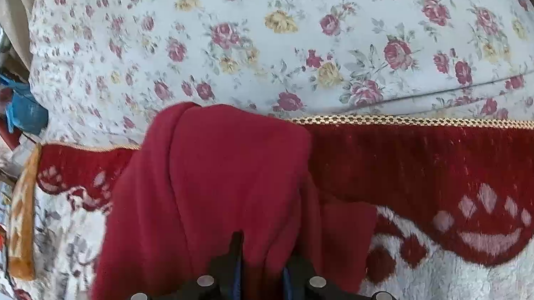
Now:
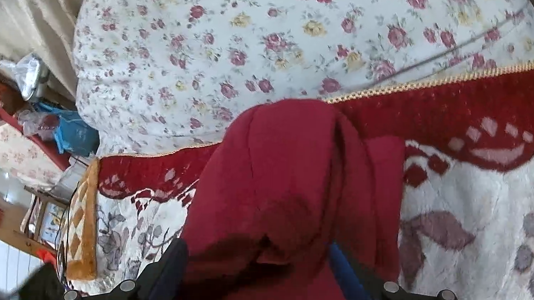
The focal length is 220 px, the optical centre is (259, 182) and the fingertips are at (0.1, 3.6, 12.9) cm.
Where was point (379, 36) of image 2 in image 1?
[371, 47]
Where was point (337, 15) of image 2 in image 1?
[317, 8]
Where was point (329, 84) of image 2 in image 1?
[288, 100]
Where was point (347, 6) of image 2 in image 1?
out of view
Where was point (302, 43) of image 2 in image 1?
[260, 41]
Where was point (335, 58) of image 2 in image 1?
[302, 67]
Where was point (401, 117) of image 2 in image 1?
[378, 163]
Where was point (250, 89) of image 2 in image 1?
[186, 93]
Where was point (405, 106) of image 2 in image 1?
[385, 148]
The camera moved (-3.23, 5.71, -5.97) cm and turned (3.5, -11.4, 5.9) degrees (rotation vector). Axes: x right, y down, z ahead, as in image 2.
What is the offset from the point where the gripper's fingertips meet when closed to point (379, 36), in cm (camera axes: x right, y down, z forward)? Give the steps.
Match in image 1: (371, 47)
Lens distortion: too large to triangulate
Estimated depth ≈ 18.5 cm
Right of the camera ≈ 14.0 cm
Down from the camera ≈ -17.1 cm
Offset = (right, down, depth) − fingertips = (14.0, -17.1, 18.5) − (0.1, 3.6, 12.9) = (13.9, -20.7, 5.6) cm
If I closed now, would that point be between the fingertips? no
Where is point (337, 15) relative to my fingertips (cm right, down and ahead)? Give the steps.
Match in image 1: (317, 8)
Lens distortion: too large to triangulate
Estimated depth ≈ 19.3 cm
Right of the camera ≈ 9.3 cm
Down from the camera ≈ -19.9 cm
Offset = (right, down, depth) − fingertips = (9.3, -19.9, 19.3) − (0.1, 3.6, 12.9) = (9.2, -23.5, 6.4) cm
If I closed now, would that point be between the fingertips? no
